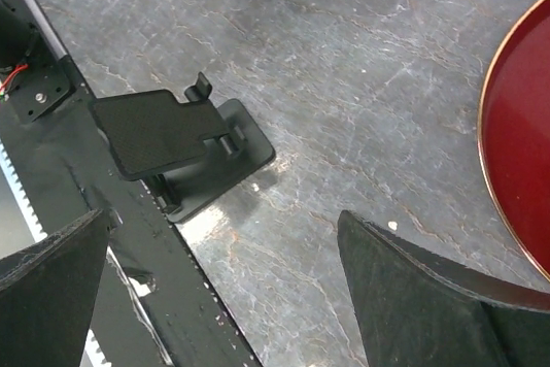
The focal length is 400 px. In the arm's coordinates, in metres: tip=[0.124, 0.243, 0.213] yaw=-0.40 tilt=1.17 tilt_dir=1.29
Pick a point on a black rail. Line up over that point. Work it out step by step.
Black rail: pixel (158, 298)
Going straight down, the gripper lands at: (292, 256)
Error right in the picture ≈ -0.120 m
Error up in the picture ≈ -0.033 m
Picture right, in the arm's axes = (cos(yaw), sin(yaw)) = (cos(-0.40), sin(-0.40)) = (0.921, -0.389)
Picture up, in the arm's axes = (-sin(yaw), cos(yaw)) = (0.389, 0.921)
Move = error right × picture right + error up × picture up = -0.120 × (0.921, -0.389) + (-0.033) × (0.389, 0.921) = (-0.123, 0.016) m
New position = tip + move = (0.124, 0.243) + (-0.123, 0.016) = (0.001, 0.259) m
Distance to move = √((-0.123)² + 0.016²) = 0.124 m
Lined up before moving (within 0.02 m)? 0.124 ≥ 0.02, so no
